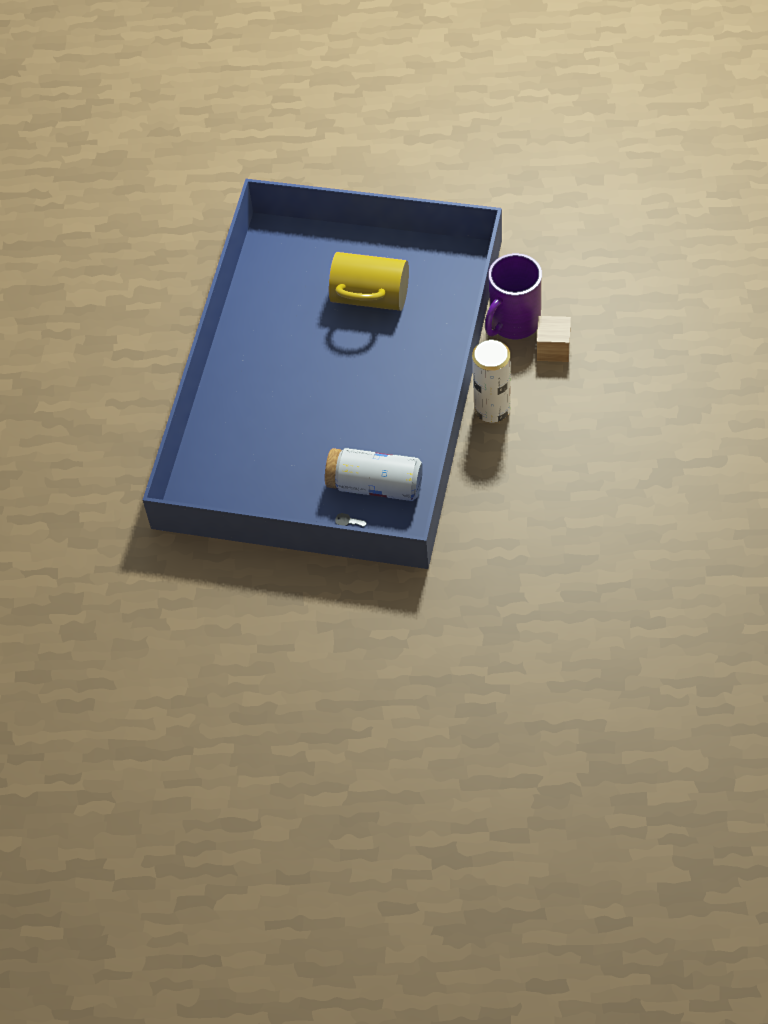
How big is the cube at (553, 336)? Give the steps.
Physical size ≈ 6.4 cm
Endpoints: (552, 360), (554, 316)
Size in pixels = √((554 - 552)² + (360 - 316)²) = 44 px
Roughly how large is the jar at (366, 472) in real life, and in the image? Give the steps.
Physical size ≈ 13.6 cm
Endpoints: (325, 467), (421, 480)
Size in pixels = √((421 - 325)² + (480 - 467)²) = 97 px
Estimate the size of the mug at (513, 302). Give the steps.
Physical size ≈ 12.6 cm
Endpoints: (511, 338), (518, 254)
Size in pixels = √((518 - 511)² + (338 - 254)²) = 84 px
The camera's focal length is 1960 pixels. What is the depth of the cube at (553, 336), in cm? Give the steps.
Distance = focal length × physical size / size in pixels = 1960 × 6.4 / 44 = 285.1 cm
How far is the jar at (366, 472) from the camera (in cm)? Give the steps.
Distance = focal length × physical size / size in pixels = 1960 × 13.6 / 97 = 274.8 cm
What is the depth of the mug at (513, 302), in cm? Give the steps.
Distance = focal length × physical size / size in pixels = 1960 × 12.6 / 84 = 294.0 cm
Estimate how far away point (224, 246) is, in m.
2.95
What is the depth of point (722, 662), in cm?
260.8
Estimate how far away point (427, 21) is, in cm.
329.5
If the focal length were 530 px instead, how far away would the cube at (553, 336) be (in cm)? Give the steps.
Distance = focal length × physical size / size in pixels = 530 × 6.4 / 44 = 77.1 cm
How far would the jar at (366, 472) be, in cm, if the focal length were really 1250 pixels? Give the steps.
Distance = focal length × physical size / size in pixels = 1250 × 13.6 / 97 = 175.3 cm
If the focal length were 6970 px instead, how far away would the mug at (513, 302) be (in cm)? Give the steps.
Distance = focal length × physical size / size in pixels = 6970 × 12.6 / 84 = 1045.5 cm
